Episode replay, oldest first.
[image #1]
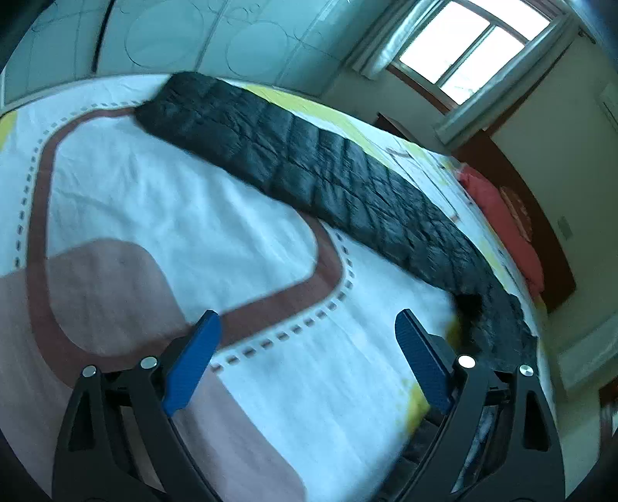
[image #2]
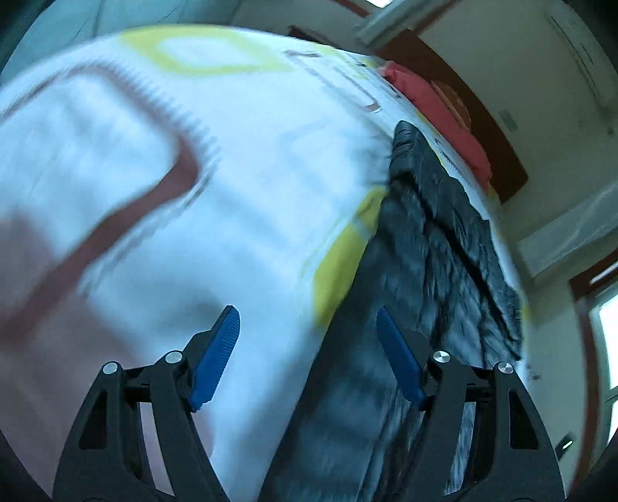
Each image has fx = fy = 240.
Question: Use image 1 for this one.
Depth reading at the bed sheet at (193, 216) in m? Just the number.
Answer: 0.145

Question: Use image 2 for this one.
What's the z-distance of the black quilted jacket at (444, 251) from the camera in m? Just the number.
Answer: 0.260

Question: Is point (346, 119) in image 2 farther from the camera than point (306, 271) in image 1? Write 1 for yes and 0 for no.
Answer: 1

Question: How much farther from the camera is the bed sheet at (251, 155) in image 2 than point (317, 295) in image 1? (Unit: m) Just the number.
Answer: 0.034

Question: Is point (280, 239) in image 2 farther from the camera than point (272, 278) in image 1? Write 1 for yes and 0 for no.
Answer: 1

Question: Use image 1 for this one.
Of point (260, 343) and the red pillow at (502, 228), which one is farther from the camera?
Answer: red pillow at (502, 228)

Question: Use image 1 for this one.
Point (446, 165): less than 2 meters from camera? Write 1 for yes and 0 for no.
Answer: 1

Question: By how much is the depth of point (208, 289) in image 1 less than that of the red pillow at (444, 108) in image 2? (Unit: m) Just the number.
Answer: 0.833

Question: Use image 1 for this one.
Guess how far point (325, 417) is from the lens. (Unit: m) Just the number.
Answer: 0.116

